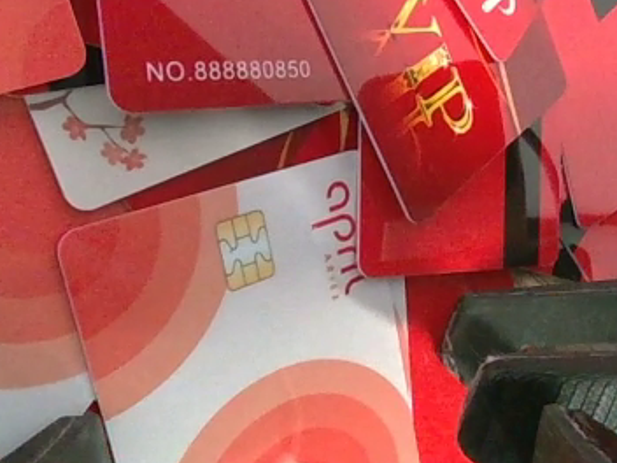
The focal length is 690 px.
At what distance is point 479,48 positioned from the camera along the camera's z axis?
12.8cm

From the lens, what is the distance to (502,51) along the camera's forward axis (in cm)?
13.1

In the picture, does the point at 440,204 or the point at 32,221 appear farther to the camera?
the point at 440,204

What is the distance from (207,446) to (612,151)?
4.45 inches

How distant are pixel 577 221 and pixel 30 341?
0.117 metres

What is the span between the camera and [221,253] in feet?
0.349

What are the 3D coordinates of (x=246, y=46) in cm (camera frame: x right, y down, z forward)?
(-0.9, -2.7, 10.0)

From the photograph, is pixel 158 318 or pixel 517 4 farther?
pixel 517 4

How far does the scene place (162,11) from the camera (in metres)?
0.093

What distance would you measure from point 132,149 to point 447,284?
6.8 cm

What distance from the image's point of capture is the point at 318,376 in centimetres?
11.8

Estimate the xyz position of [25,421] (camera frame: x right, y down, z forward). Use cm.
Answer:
(-3.7, 2.5, 9.1)

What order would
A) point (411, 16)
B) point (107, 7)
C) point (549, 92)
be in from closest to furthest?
point (107, 7) < point (411, 16) < point (549, 92)

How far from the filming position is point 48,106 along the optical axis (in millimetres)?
91

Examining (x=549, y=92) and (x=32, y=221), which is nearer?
(x=32, y=221)

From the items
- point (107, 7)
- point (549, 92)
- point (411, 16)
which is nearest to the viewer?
point (107, 7)

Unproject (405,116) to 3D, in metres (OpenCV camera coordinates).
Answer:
(0.017, -0.020, 0.118)

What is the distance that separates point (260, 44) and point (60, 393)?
0.057 meters

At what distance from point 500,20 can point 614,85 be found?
1.74 inches

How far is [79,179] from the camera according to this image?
0.094 meters

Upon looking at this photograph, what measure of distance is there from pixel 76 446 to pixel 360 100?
0.066 metres

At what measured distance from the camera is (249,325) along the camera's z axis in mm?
110

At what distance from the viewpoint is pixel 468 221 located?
0.436ft
